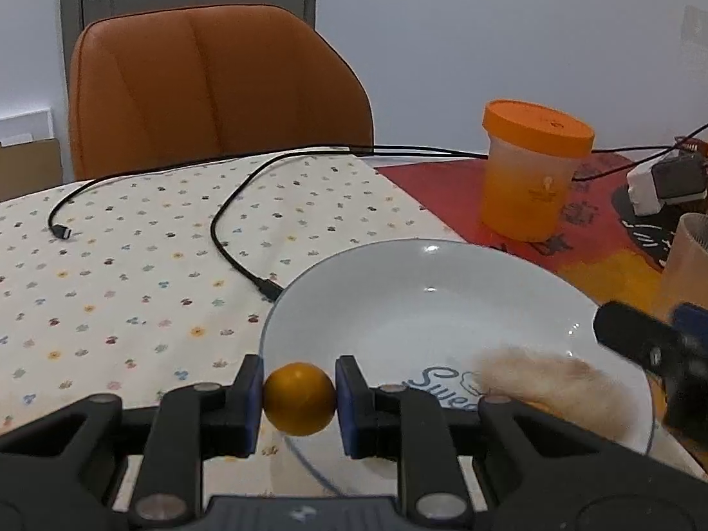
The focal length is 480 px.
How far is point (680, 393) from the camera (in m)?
0.11
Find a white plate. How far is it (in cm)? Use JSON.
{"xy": [416, 307], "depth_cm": 29.7}
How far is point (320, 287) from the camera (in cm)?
27.5
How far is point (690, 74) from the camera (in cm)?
53.0
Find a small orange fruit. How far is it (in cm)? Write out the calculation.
Pixel: (298, 391)
Edge pixels: (299, 362), (299, 436)
Span in pixels = 436 - 362 = 74 px
True span ~ 2.2 cm
Depth = focal length * true span / span in pixels = 480 * 2.2 / 74 = 14.3 cm
